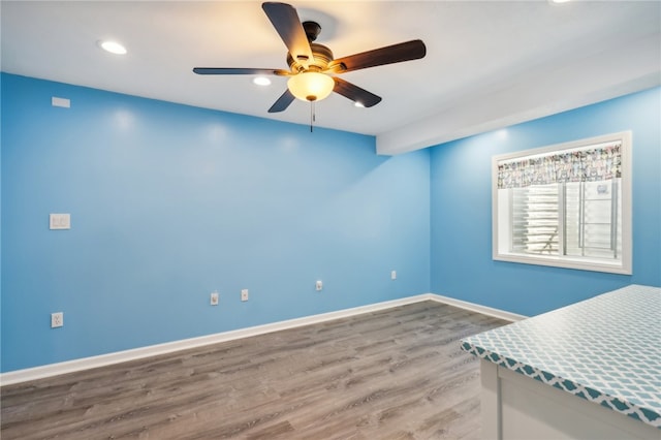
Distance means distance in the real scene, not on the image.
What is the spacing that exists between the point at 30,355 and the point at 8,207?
1.27m

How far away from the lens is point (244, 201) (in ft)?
11.6

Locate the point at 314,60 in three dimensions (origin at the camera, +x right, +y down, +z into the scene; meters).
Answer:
(-0.10, -0.98, 1.88)

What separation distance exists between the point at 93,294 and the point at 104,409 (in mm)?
1084

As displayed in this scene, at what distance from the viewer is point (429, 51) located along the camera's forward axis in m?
2.23

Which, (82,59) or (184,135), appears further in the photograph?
(184,135)

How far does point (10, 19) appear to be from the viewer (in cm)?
188

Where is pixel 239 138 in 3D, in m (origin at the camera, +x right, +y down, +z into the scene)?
(-1.05, -0.93, 3.52)

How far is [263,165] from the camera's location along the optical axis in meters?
3.67

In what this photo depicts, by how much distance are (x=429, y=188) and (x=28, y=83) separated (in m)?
4.92

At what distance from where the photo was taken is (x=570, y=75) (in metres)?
2.44

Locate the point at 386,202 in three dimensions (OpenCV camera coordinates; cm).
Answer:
(86, -26, 465)

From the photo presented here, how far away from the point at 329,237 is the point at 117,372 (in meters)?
2.60

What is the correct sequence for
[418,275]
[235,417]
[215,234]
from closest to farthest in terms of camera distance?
1. [235,417]
2. [215,234]
3. [418,275]

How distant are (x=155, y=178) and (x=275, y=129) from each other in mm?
1446

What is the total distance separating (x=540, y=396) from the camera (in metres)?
0.85

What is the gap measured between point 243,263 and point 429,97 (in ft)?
8.81

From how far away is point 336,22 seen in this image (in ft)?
6.23

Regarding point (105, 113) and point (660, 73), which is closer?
point (660, 73)

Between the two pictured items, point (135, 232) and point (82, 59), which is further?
point (135, 232)

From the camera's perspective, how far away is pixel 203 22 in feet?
6.24

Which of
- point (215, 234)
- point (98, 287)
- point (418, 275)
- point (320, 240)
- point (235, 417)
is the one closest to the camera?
point (235, 417)

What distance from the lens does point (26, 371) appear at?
8.43 ft
